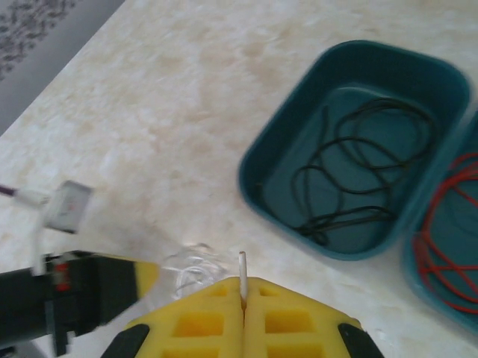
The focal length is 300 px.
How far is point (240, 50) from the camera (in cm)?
47.5
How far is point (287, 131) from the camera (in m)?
0.356
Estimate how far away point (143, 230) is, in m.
0.379
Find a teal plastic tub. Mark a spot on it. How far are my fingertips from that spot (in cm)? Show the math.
Where the fingertips would meet: at (241, 293), depth: about 9.3 cm
Teal plastic tub: at (355, 72), depth: about 37.2 cm
Ahead = object depth - fingertip depth = 37.2 - 9.3 = 27.9 cm
Right of the fingertips: about 14.8 cm
Down from the fingertips: about -17.5 cm
Straight-line distance = sqrt(ahead^2 + right^2 + down^2) = sqrt(27.9^2 + 14.8^2 + (-17.5)^2) = 36.1 cm
